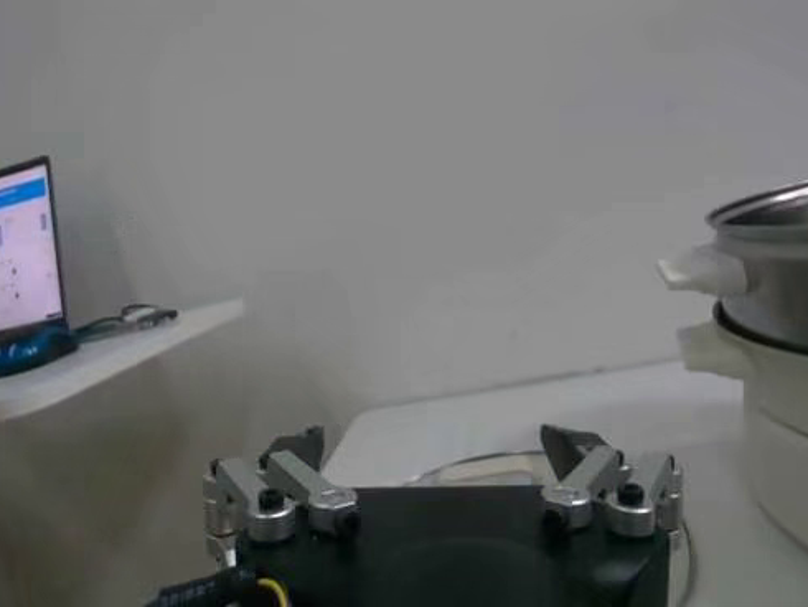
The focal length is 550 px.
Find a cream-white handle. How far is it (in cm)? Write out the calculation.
Position in the image: (703, 271)
Endpoints: (658, 270), (744, 270)
Size in the image = 744 - 658 = 86 px
Actual size ~ 5.7 cm
Distance = focal length * actual size / size in the image = 550 * 5.7 / 86 = 36.5 cm
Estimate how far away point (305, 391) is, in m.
0.859
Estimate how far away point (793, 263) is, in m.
0.298
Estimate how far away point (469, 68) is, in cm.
70.1
